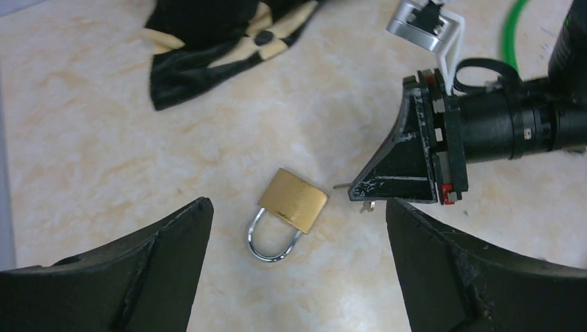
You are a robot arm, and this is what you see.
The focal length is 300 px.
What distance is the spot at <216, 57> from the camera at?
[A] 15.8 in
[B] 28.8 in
A
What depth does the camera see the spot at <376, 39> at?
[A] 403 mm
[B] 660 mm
A
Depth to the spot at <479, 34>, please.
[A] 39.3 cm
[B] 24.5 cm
A
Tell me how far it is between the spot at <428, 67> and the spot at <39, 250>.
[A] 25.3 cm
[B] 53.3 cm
B
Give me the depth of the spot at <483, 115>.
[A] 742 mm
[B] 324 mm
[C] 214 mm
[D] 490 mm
C
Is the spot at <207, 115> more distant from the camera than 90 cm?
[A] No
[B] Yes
A
